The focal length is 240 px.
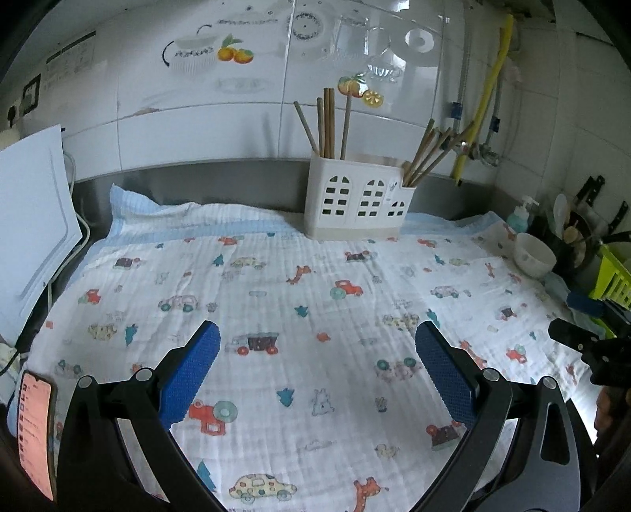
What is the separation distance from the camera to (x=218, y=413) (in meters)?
0.165

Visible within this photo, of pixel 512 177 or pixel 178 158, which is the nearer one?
pixel 178 158

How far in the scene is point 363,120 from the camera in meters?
0.426

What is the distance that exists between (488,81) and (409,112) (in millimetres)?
235

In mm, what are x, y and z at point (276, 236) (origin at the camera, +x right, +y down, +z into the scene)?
(-69, -32, 411)

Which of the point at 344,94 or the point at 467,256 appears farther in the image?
the point at 467,256

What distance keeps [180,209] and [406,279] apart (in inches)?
15.85

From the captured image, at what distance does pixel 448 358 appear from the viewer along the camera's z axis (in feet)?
0.246

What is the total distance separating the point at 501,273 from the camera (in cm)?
39.3

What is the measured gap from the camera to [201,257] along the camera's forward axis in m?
0.338

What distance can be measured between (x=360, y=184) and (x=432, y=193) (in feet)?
0.904

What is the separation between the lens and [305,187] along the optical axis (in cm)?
46.3

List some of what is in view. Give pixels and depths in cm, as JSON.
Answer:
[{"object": "white cartoon-print cloth", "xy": [315, 299], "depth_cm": 29.9}]

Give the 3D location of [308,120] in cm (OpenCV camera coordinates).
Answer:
(-1.7, -25.0, 40.4)

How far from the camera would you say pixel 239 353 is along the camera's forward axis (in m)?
0.221

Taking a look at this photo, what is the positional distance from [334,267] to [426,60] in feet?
1.606

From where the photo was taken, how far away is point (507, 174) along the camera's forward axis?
53.8 cm

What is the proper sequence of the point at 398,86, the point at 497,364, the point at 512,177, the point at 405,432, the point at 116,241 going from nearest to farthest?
the point at 405,432 → the point at 497,364 → the point at 116,241 → the point at 398,86 → the point at 512,177
